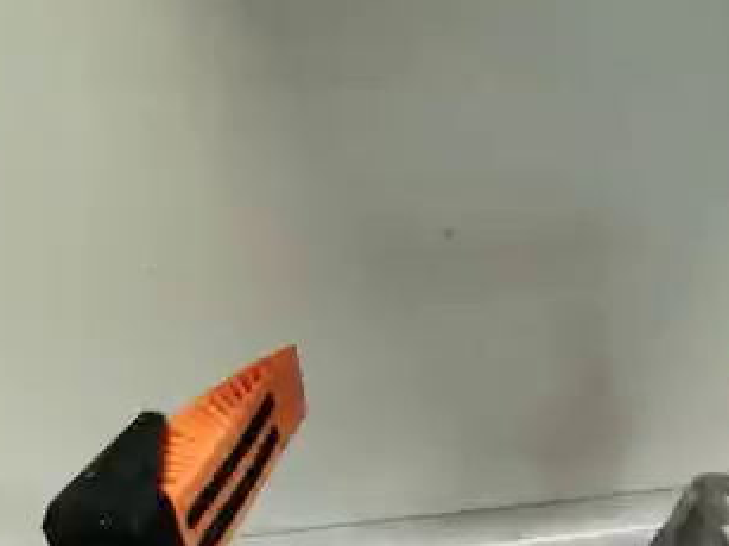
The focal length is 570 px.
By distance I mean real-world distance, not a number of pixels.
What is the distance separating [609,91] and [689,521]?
7.19 inches

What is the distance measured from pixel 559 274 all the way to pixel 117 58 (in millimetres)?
207

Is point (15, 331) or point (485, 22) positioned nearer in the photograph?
point (485, 22)

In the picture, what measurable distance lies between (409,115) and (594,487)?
0.274 m

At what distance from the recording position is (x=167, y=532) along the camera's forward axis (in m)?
0.133

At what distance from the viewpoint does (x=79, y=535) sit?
122 mm

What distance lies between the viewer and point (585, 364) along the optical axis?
0.993 ft

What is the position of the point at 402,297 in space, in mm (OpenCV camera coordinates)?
(20, 13, 290)

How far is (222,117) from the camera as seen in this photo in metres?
0.249

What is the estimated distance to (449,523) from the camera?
37.5cm

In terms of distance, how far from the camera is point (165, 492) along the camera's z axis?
134mm

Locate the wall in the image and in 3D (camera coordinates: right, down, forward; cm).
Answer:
(452, 112), at (3.6, -6.7, 23.5)

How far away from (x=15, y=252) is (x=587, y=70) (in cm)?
26.2

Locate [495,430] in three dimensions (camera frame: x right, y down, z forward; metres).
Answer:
(0.077, 0.095, 0.336)

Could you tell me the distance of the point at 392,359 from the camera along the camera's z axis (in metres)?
0.312

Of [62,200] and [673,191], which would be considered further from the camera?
[62,200]

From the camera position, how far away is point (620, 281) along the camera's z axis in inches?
10.68

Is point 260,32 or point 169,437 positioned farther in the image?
point 260,32
